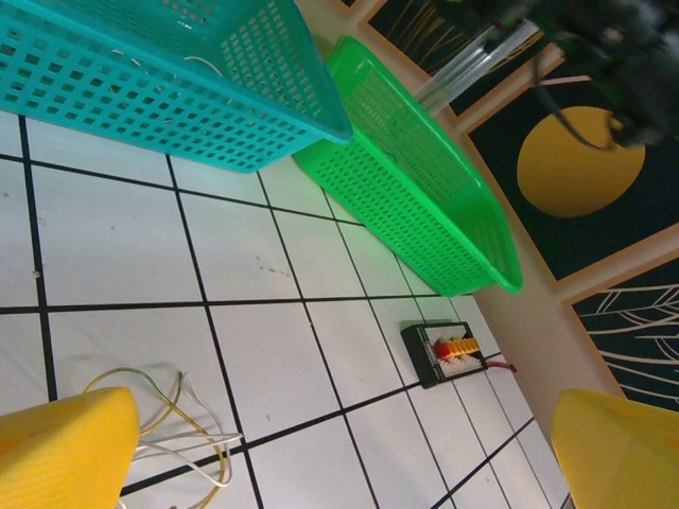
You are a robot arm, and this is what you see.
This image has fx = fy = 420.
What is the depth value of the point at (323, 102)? Depth: 38.7cm.
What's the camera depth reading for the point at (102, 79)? Maybe 24.5cm.
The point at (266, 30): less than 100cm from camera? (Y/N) Y
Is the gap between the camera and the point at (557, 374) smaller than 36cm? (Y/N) N
